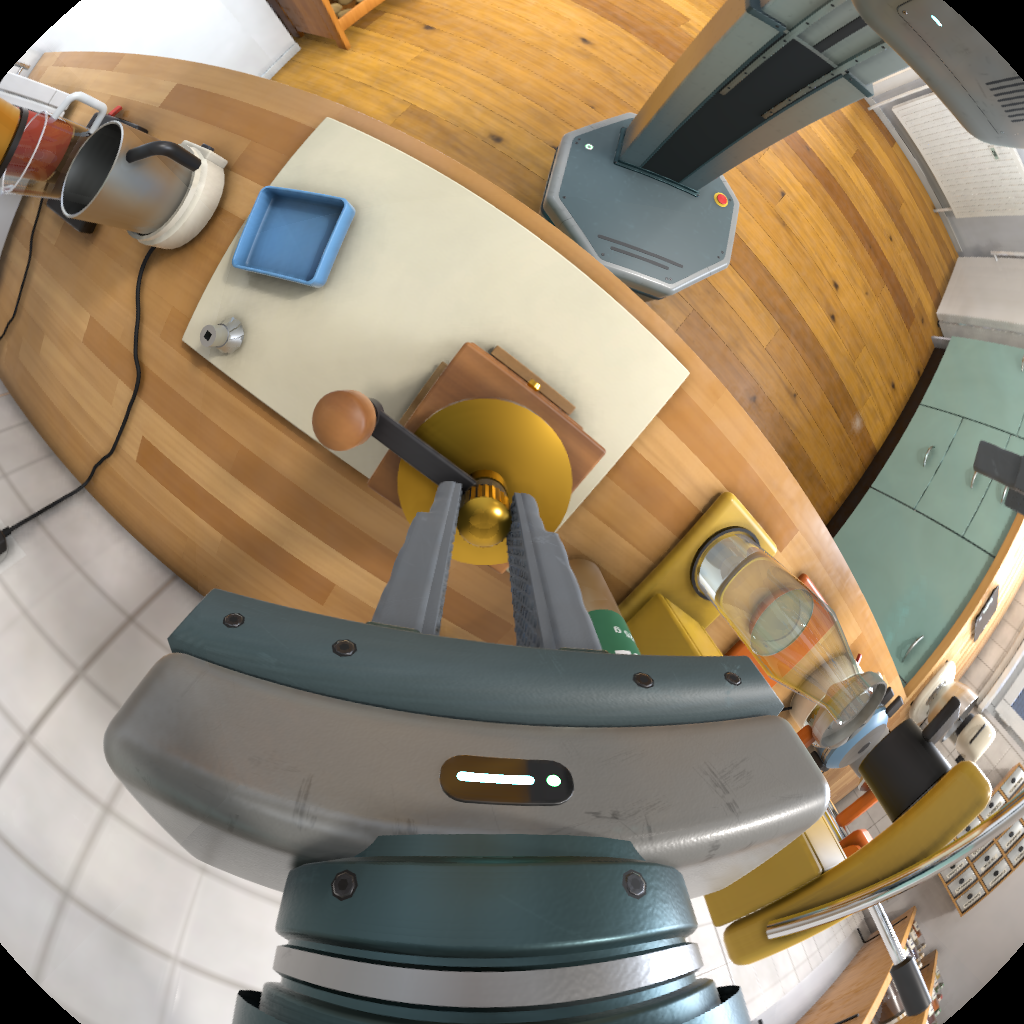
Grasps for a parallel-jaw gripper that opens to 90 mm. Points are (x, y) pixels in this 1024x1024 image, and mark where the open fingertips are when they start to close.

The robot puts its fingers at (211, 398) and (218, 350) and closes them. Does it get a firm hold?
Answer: No

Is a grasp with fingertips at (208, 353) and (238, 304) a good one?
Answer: Yes

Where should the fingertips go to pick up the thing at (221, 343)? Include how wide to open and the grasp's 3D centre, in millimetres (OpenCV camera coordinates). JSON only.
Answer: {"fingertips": [[221, 359], [230, 310]], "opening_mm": 51, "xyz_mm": [-282, -174, 301]}

